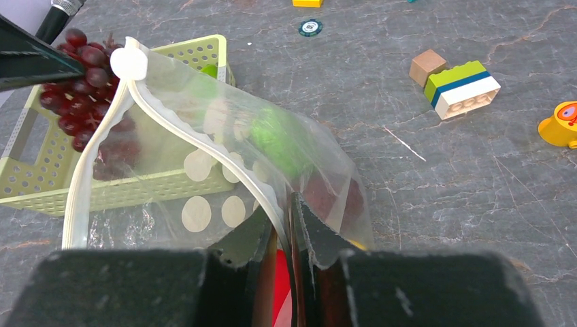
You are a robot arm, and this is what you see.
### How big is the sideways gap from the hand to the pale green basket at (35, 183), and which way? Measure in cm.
32.9 left

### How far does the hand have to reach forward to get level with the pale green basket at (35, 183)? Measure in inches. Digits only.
5.5

